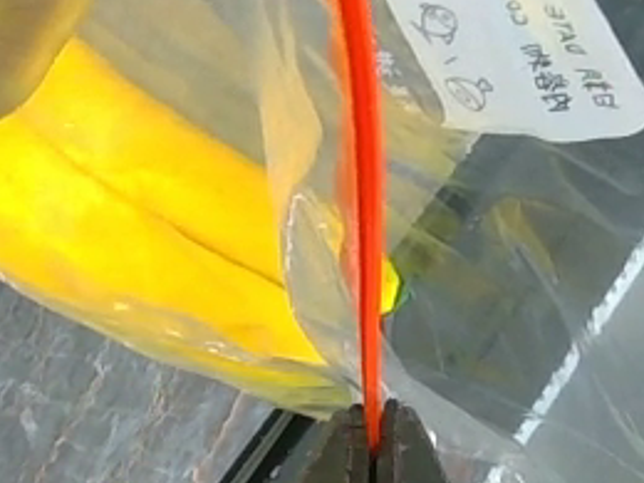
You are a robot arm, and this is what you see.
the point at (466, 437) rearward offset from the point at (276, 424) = 6.7cm
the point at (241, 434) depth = 40.7cm
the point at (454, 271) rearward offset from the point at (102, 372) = 9.2cm
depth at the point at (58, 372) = 35.6cm
